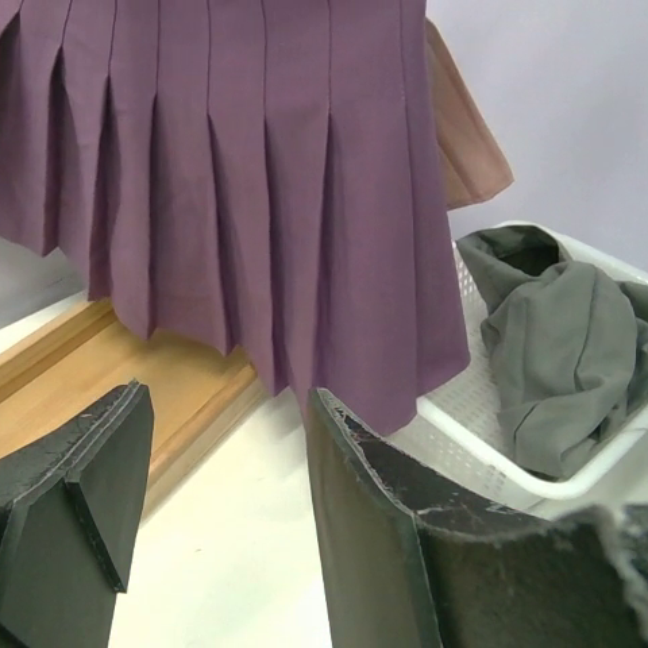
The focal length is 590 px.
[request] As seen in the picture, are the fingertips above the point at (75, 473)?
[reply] yes
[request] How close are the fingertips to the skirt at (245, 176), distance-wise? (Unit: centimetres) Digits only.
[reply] 32.3
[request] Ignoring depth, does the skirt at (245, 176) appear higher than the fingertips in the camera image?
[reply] yes
